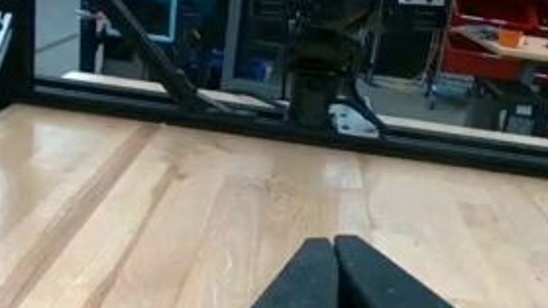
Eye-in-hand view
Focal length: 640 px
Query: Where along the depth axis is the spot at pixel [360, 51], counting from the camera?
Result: 72.5 cm
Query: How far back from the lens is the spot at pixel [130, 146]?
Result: 67.7 cm
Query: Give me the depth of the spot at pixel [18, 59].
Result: 74.8 cm
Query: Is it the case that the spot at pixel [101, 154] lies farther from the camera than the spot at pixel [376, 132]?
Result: no
